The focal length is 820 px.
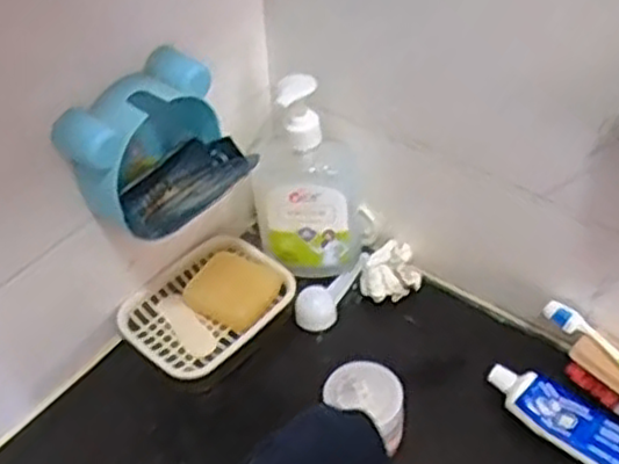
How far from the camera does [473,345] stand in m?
0.693

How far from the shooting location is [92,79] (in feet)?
2.104

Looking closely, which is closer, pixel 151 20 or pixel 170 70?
pixel 170 70

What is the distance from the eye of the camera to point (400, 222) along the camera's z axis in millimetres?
729

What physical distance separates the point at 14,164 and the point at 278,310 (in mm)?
243

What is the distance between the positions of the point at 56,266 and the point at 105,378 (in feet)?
0.330

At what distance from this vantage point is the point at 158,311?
0.697 metres

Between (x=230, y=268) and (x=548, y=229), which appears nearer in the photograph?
(x=548, y=229)

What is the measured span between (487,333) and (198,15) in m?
0.357

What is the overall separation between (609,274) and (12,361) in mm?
455

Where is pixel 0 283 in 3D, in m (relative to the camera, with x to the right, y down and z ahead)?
(-0.234, 0.039, 0.622)

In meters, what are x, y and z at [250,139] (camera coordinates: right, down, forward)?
(-0.054, -0.084, 0.747)

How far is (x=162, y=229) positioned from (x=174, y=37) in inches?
7.06

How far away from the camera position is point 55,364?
2.116 feet

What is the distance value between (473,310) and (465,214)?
93mm

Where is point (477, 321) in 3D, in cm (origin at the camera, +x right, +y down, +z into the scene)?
(14.5, 7.7, 70.6)

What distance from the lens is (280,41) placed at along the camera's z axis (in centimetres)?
69.3

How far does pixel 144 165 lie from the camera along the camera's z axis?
0.621m

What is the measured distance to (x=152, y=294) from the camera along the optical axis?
70.0cm

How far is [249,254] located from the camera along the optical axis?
0.729 metres

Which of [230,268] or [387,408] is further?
[230,268]
